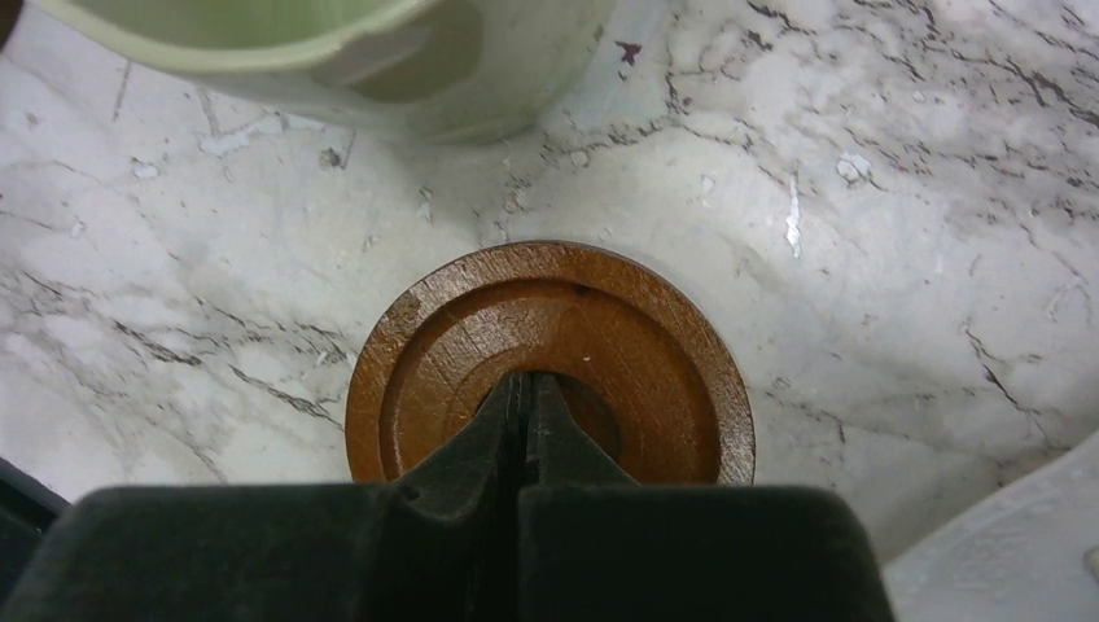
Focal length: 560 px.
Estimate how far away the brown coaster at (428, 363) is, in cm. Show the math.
True size ≈ 10.0 cm
Opposite edges: (359, 359), (734, 364)
Size in the image = √((734 − 359)² + (364 − 359)²) = 375 px
Depth = focal length × true size / size in the image = 560 × 10.0 / 375 = 14.9 cm
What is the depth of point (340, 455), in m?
0.169
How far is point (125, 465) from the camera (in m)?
0.181
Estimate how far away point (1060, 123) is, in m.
0.129
